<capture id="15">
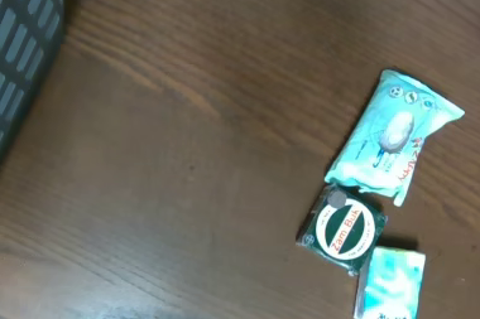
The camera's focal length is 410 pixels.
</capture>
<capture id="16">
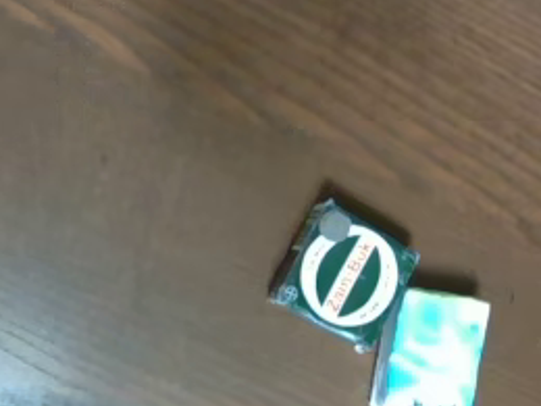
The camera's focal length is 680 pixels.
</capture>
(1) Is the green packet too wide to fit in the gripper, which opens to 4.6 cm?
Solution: Yes.
